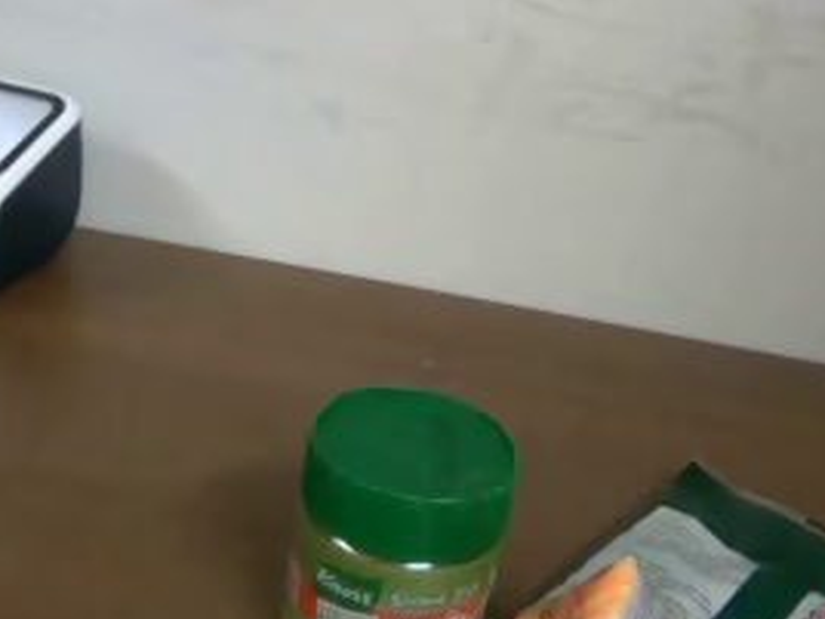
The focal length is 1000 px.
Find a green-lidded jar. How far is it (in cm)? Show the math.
Pixel: (410, 457)
Edges: (297, 531), (496, 559)
Apparent span = sqrt((496 - 297)**2 + (559 - 531)**2) = 201 px
Actual span ~ 6.1 cm
Depth = focal length * actual span / apparent span = 1000 * 6.1 / 201 = 30.3 cm
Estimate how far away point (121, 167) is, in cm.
60.5
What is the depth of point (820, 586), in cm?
40.2
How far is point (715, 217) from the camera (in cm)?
57.0
